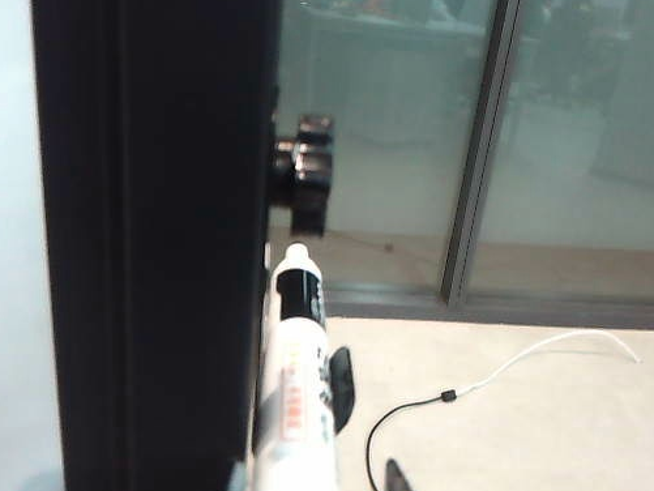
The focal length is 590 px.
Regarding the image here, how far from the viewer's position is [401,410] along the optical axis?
1.469 metres

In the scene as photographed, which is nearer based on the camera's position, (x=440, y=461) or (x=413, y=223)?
(x=440, y=461)

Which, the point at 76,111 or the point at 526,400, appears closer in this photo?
the point at 76,111

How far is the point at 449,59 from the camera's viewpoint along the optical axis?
1.561 m

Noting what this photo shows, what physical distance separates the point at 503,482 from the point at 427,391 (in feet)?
1.059

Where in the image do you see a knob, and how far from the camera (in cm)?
(300, 175), 10.0 cm

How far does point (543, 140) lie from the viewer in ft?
5.433

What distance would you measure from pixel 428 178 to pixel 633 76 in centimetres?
62.6

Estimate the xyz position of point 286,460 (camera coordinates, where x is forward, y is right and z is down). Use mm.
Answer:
(99, -7, 35)

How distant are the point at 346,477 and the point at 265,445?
1235mm

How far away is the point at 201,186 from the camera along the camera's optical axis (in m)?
0.090

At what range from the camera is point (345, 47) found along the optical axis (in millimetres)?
1537

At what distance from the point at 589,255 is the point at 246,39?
194.8 cm

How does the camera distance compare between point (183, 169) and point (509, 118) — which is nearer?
point (183, 169)

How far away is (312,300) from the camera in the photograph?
0.152 m

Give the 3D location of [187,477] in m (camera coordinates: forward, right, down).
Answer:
(0.113, -0.026, 0.043)

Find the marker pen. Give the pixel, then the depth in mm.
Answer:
[299,415], 110 mm

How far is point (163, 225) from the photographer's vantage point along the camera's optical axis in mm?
92

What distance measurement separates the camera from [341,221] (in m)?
1.759
